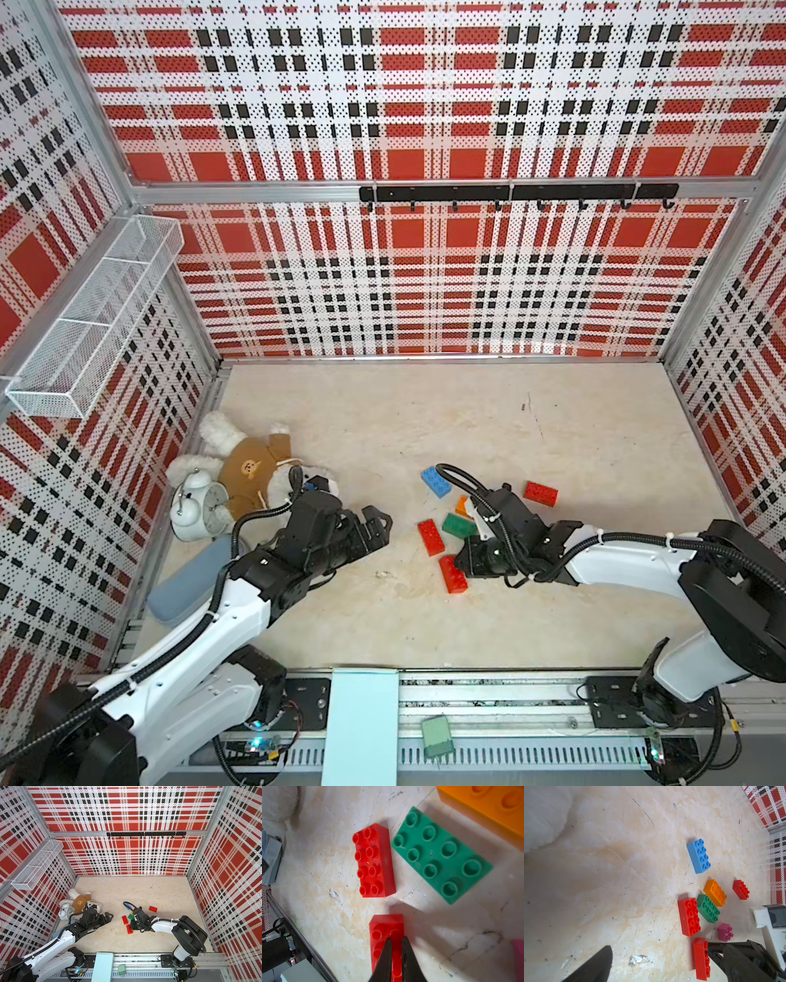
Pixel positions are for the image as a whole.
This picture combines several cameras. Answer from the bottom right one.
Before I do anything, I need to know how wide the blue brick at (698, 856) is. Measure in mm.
~35 mm
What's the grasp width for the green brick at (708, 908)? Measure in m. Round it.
~0.04 m
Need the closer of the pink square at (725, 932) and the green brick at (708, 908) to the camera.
the green brick
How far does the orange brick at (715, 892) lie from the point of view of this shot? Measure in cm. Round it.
~27 cm
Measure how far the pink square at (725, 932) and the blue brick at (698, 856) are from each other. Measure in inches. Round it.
~7 in
